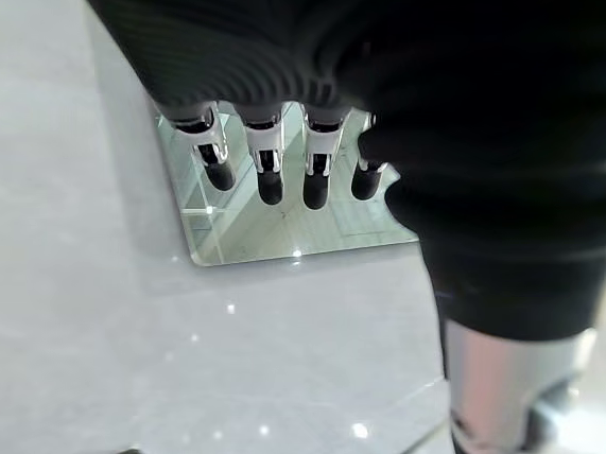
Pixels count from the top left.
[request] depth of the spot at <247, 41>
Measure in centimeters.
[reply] Estimated at 6.6 centimeters.
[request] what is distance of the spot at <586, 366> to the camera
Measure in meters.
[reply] About 0.496 meters from the camera.
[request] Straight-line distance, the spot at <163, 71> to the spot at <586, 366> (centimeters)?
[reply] Roughly 67.5 centimeters.
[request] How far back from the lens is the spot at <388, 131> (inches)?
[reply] I'd say 2.3 inches.
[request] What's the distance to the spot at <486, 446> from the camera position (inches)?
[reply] Depth: 2.8 inches.
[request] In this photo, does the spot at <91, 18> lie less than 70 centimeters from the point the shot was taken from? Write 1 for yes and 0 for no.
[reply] 1
